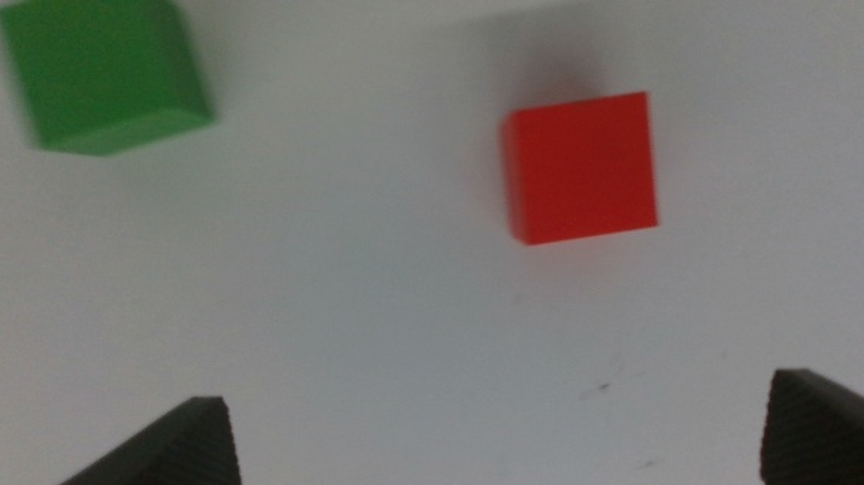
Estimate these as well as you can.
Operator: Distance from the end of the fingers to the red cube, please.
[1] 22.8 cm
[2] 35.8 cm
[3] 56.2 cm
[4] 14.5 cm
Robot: 4
